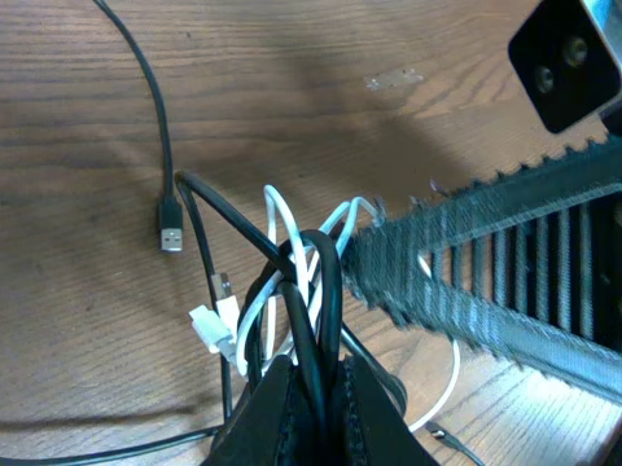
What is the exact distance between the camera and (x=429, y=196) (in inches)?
15.40

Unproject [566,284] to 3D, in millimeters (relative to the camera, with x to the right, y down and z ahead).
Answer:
(59, 12, 94)

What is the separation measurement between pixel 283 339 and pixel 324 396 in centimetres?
19.8

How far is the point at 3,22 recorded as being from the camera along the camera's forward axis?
0.844 feet

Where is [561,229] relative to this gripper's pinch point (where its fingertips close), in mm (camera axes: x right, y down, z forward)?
(57, -35, 1)

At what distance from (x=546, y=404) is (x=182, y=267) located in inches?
13.94

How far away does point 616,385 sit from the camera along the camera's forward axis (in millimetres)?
82

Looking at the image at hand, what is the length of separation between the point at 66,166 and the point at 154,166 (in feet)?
0.163

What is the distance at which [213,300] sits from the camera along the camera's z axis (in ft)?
0.876

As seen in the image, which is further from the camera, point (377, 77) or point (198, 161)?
point (377, 77)

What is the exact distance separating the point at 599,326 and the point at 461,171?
0.363 metres

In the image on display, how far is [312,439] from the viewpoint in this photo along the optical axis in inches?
3.14

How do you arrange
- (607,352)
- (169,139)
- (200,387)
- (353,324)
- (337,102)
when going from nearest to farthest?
(607,352)
(200,387)
(169,139)
(353,324)
(337,102)

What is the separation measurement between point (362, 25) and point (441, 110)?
11.9 cm

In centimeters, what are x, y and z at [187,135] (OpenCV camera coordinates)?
(-8.5, -6.8, 29.3)

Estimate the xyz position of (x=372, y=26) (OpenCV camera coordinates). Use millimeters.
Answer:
(63, -211, 426)

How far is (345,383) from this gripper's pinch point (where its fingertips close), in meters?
0.014

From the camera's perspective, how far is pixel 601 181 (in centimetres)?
8.8

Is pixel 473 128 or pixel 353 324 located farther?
pixel 473 128

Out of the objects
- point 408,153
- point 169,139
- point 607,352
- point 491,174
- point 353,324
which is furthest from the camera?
point 491,174

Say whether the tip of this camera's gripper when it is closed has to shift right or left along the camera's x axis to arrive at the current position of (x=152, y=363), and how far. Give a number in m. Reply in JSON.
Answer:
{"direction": "left", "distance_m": 0.093}

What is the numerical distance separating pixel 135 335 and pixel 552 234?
0.727ft

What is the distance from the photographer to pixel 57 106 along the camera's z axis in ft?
0.847

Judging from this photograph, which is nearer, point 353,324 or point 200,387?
point 200,387

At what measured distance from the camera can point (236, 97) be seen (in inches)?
12.66

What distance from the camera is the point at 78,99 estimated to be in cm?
26.5

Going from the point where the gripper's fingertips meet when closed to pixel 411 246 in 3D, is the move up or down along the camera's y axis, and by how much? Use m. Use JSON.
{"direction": "up", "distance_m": 0.030}
